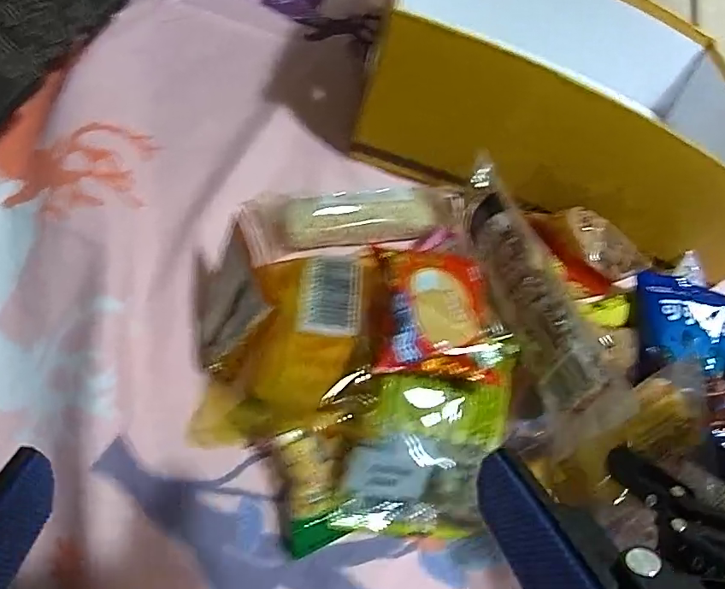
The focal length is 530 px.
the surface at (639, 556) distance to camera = 7.4 centimeters
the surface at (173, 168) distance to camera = 31.2 centimeters
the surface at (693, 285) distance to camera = 31.3 centimeters
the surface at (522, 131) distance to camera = 29.3 centimeters
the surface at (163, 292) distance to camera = 27.1 centimeters
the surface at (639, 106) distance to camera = 48.3 centimeters
